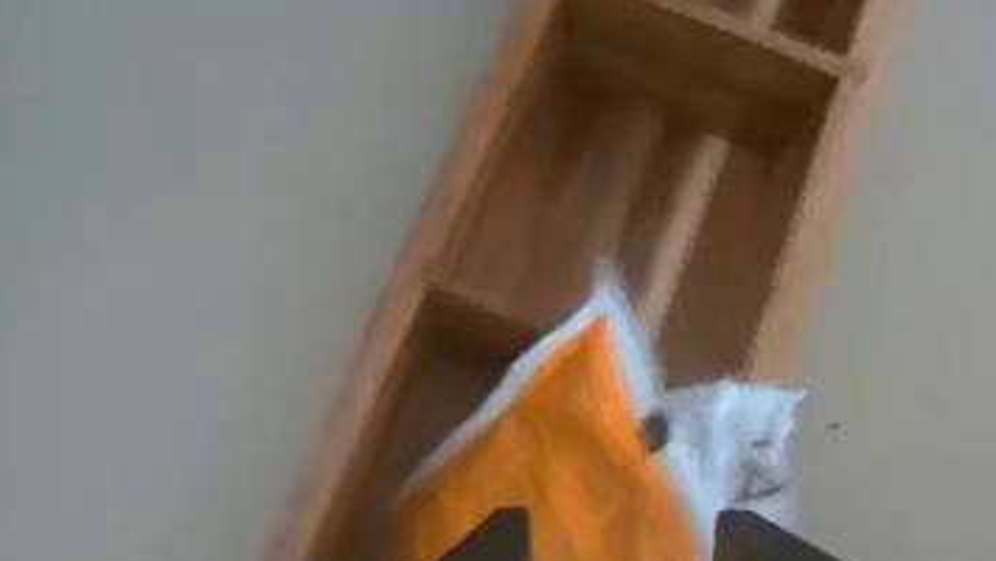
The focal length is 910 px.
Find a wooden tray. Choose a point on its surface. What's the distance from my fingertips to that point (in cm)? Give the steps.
Where the fingertips would meet: pixel (635, 547), depth ≈ 10.9 cm
Wooden tray: pixel (657, 136), depth ≈ 23.2 cm
Ahead = object depth - fingertip depth = 23.2 - 10.9 = 12.3 cm
Right of the fingertips ≈ 1.8 cm
Down from the fingertips ≈ -8.4 cm
Distance = √(ahead² + right² + down²) = √(12.3² + 1.8² + (-8.4)²) = 15.0 cm
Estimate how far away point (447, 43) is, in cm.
24.3
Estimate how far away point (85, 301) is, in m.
0.219
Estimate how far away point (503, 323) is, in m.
0.180
